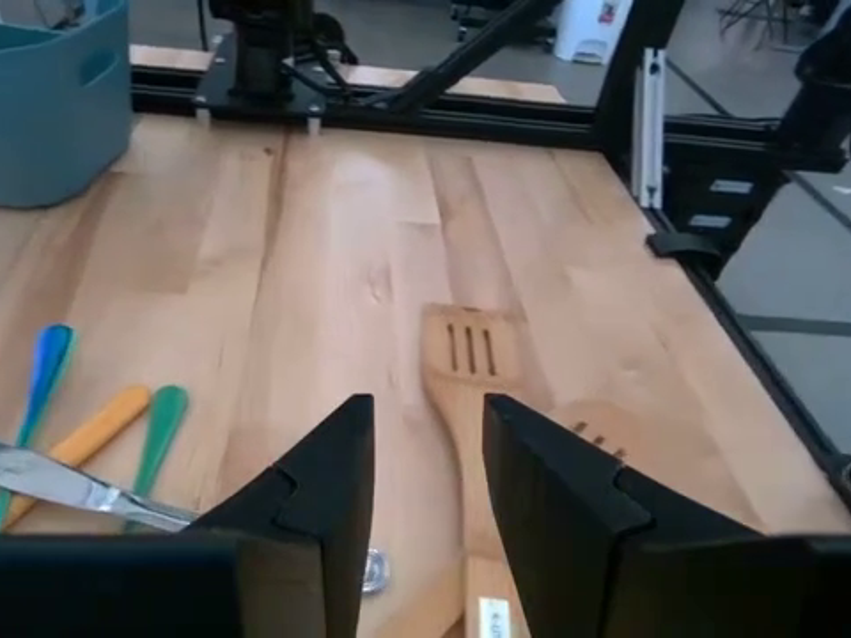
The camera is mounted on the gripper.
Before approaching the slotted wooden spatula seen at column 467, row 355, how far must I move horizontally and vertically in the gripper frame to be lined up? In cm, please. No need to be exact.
Right: 4 centimetres / down: 9 centimetres
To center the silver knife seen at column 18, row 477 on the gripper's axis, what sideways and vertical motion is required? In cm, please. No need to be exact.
Left: 17 centimetres / down: 10 centimetres
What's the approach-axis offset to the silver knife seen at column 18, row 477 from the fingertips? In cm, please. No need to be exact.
12 centimetres
